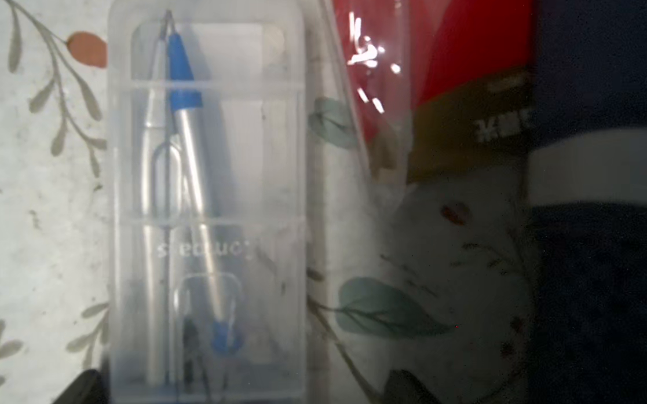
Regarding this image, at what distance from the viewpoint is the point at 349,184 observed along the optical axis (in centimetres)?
10.3

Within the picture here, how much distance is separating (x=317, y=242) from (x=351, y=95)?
35 mm

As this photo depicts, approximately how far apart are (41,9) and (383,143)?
0.089 meters

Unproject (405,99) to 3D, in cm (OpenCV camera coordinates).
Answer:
(1.9, -2.3, 9.7)

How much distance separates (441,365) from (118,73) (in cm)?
10.6

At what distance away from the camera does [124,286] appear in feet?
0.274

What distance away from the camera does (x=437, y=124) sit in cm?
10.0

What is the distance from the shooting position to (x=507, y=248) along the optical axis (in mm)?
114

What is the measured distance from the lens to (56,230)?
86 mm

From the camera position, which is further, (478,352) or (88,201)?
(478,352)

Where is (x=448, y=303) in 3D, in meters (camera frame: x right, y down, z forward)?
(0.031, 0.024, 0.112)

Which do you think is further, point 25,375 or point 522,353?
point 522,353

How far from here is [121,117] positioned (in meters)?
0.081

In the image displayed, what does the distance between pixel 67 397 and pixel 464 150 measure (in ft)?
0.343

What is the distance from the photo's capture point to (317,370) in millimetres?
105

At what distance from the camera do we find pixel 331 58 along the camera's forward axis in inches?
3.87

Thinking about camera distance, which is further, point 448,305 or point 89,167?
point 448,305
